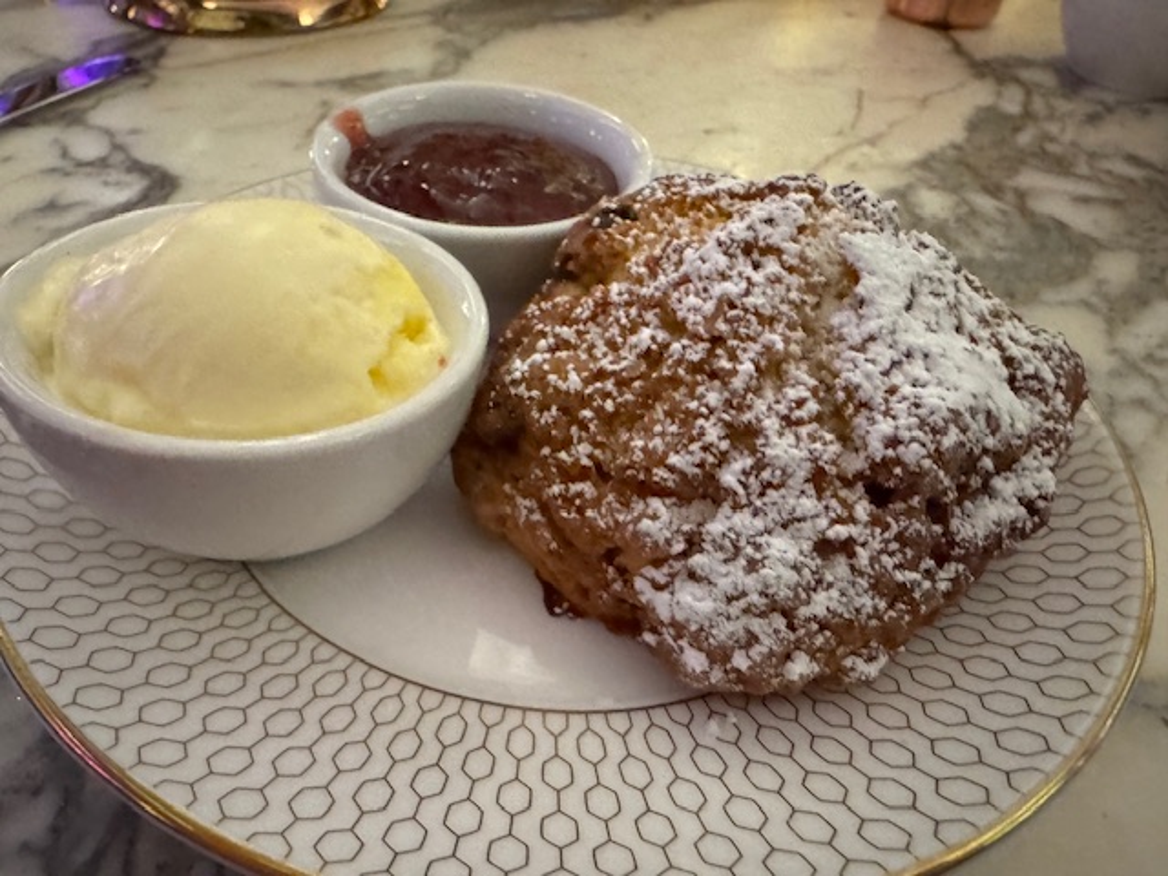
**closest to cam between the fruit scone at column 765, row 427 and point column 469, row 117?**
The nearer one is the fruit scone at column 765, row 427.

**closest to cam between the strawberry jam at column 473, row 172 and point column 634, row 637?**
The nearer one is point column 634, row 637.

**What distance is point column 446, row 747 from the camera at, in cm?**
Maybe 23.7 centimetres.

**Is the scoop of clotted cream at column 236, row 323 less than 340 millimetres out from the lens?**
Yep

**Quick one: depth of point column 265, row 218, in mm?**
Its depth is about 261 millimetres.

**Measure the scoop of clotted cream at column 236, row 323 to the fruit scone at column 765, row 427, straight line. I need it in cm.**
Looks like 7.9 centimetres.

